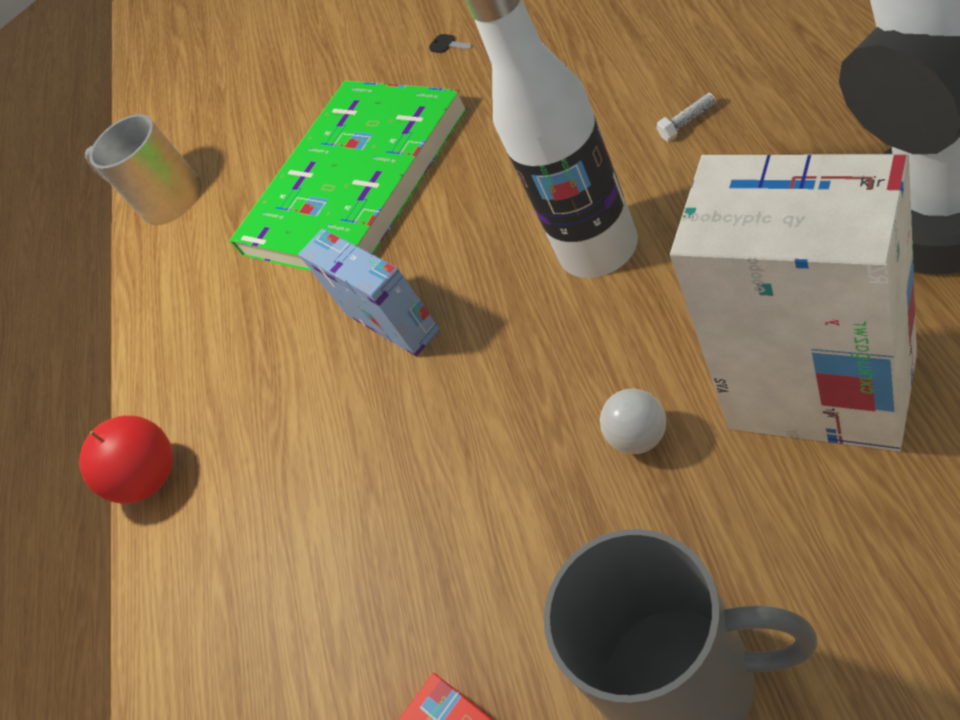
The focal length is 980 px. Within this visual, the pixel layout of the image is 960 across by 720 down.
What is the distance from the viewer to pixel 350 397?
2.368 feet

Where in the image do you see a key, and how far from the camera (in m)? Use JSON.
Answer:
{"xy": [446, 44], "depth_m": 0.922}

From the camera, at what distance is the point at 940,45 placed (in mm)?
484

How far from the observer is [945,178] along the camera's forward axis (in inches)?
21.96

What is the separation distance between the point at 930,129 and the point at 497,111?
0.799 ft

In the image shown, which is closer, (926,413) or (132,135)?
(926,413)

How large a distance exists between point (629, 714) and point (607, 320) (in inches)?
11.87

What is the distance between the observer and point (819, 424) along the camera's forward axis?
553mm

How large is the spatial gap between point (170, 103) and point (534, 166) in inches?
23.18

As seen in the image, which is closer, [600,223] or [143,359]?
[600,223]

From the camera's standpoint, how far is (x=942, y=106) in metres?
0.493

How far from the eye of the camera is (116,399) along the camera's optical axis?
0.816 m

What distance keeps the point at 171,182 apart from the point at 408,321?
1.120 feet

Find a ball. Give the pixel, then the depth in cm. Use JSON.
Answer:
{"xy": [633, 421], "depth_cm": 58.0}

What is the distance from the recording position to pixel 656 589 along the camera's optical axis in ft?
1.698

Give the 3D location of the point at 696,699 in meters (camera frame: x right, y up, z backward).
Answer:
(0.096, -0.151, -0.438)

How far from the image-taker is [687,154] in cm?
73.5

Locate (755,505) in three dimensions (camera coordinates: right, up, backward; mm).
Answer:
(158, -83, -562)

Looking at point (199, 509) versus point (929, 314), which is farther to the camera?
point (199, 509)
